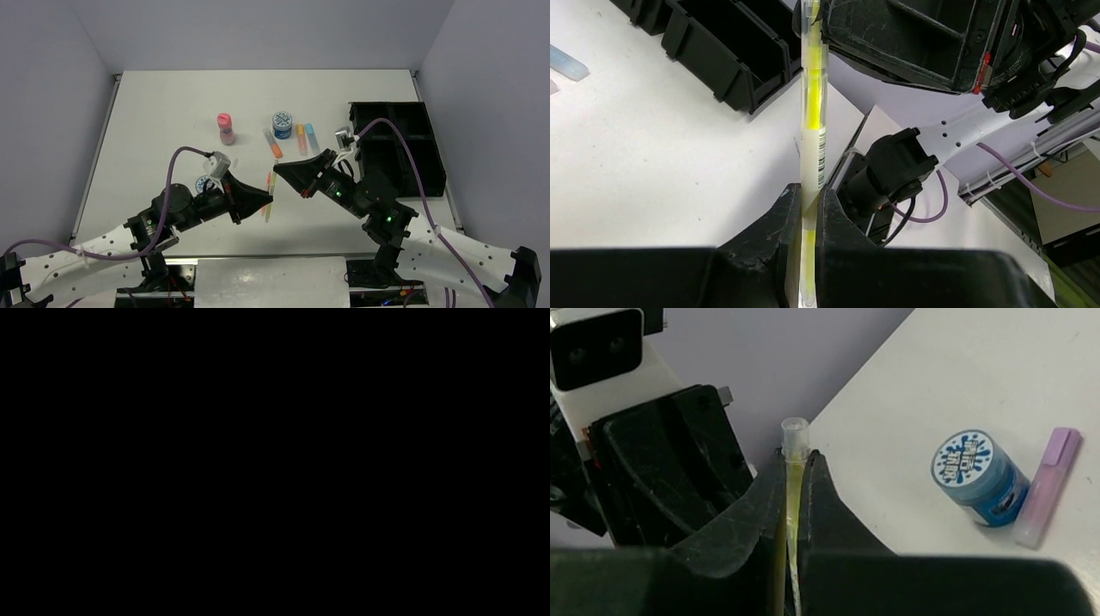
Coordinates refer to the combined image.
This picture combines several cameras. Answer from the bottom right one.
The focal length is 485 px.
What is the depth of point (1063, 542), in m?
0.390
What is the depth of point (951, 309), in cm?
71.2
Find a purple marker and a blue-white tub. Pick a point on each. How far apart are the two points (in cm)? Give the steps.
Purple marker: pixel (1046, 484), depth: about 42.1 cm
Blue-white tub: pixel (977, 477), depth: about 40.3 cm
Difference in the image plane: about 6.8 cm
Depth difference = 42.1 - 40.3 = 1.8 cm
Distance = sqrt(difference in the image plane^2 + depth difference^2) = sqrt(6.8^2 + 1.8^2) = 7.0 cm
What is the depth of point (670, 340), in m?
0.713
